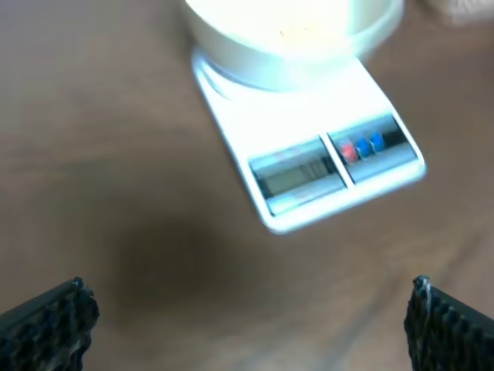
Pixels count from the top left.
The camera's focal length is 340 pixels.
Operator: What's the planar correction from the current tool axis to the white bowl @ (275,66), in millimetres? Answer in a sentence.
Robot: Aligning the claw with the white bowl @ (275,66) in the gripper's own frame takes 15mm to the right and 46mm up.
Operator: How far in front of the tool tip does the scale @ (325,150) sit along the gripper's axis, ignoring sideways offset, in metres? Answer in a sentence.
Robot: Moving straight along its axis, the tool tip reaches the level of the scale @ (325,150) after 0.186m.
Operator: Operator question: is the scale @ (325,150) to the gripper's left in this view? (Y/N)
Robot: N
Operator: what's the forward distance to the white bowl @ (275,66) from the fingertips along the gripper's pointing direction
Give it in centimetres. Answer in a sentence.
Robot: To be level with the white bowl @ (275,66), the gripper must still advance 16.6cm.
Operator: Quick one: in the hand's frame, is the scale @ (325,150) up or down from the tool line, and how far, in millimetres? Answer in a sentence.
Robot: In the end effector's frame, the vertical correction needed to align with the scale @ (325,150) is 22mm down.
